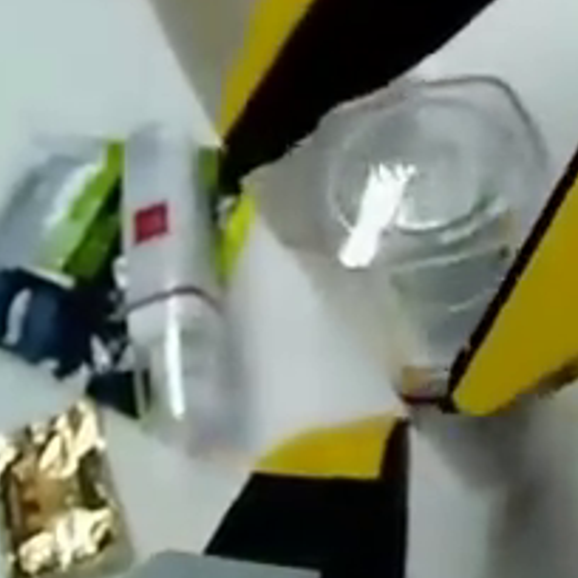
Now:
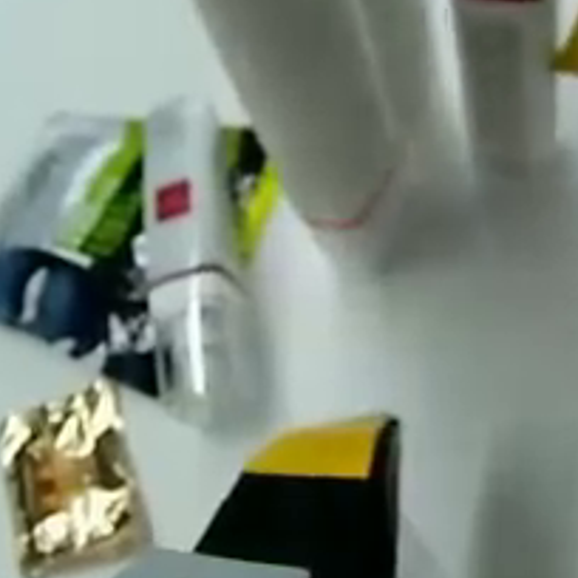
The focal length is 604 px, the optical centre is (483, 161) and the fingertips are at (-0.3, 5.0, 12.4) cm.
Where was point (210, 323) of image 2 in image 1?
[189, 346]
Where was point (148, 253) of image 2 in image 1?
[128, 275]
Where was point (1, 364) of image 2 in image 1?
out of view
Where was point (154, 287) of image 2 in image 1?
[133, 309]
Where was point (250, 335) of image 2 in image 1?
[229, 358]
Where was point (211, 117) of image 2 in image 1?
[188, 140]
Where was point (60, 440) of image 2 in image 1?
[44, 461]
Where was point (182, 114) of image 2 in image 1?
[160, 137]
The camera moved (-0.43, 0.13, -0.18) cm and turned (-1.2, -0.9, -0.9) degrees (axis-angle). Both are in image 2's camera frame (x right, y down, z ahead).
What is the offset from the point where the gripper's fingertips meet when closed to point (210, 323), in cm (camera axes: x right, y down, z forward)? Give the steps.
Match in image 1: (189, 346)
Lens distortion: too large to triangulate
Depth ≈ 16.1 cm
Right of the camera ≈ -8.1 cm
Down from the camera ≈ 4.8 cm
From the fingertips = (right, down, depth) - fingertips = (-8.1, 4.8, 16.1) - (-0.3, 5.0, 12.4) = (-7.8, -0.2, 3.7) cm
Would the fingertips close on that exact spot? no
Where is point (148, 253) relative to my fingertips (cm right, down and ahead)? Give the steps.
Match in image 1: (128, 275)
Lens distortion: too large to triangulate
Depth ≈ 17.1 cm
Right of the camera ≈ -10.8 cm
Down from the camera ≈ 3.0 cm
From the fingertips = (right, down, depth) - fingertips = (-10.8, 3.0, 17.1) - (-0.3, 5.0, 12.4) = (-10.5, -2.0, 4.7) cm
Would the fingertips close on that exact spot? no
